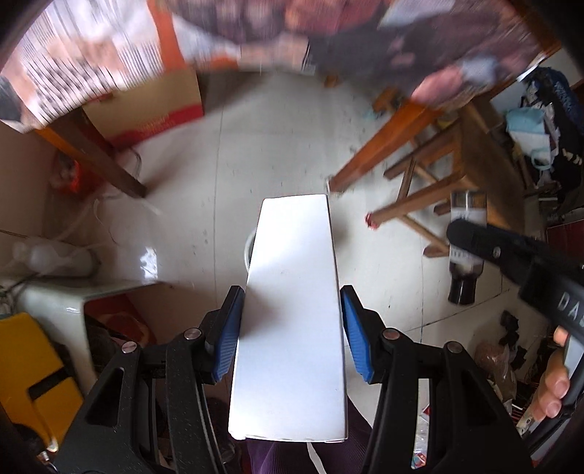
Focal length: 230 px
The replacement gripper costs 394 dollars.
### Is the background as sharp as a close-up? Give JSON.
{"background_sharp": false, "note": "the background looks soft and somewhat blurry"}

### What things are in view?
A long white box-like object, a black gripper, a small bottle, wooden furniture legs, patterned fabric and part of a hand.

### How far is it from the point at (145,109) over to the long white carton at (292,310) in inches? Digits only.
28.9

### What distance is the long white carton at (292,310) from the camera at in inches? Digits only.
4.2

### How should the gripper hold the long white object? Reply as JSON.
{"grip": "close the jaws on its two long sides", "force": "gentle"}

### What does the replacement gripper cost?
394 dollars

